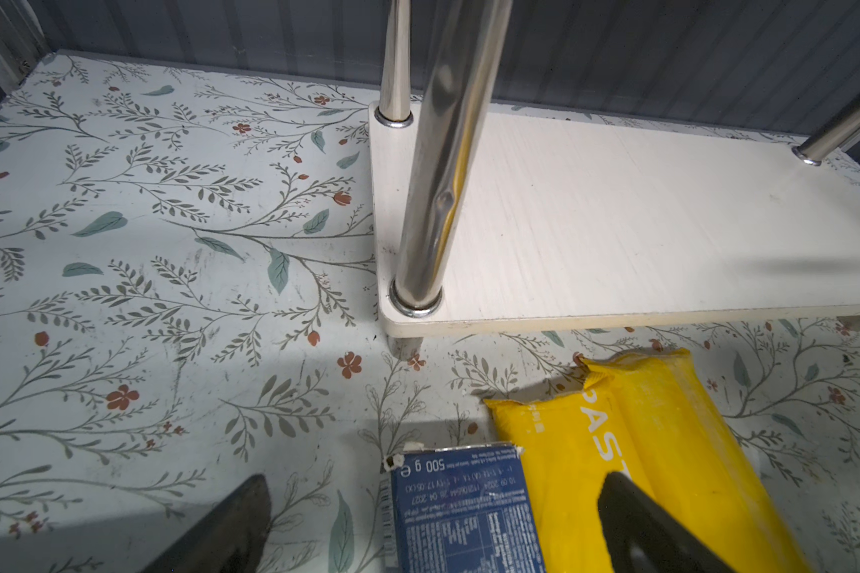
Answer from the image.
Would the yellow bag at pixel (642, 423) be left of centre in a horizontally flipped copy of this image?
Yes.
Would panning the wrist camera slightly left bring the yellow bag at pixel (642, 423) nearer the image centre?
No.
